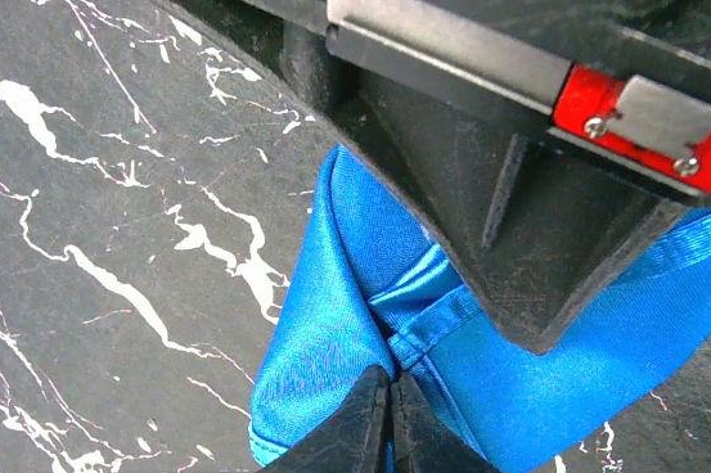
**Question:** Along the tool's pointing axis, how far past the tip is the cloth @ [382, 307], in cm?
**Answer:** 0.9 cm in the pointing direction.

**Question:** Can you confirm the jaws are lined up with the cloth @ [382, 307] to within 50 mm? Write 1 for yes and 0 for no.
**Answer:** 1

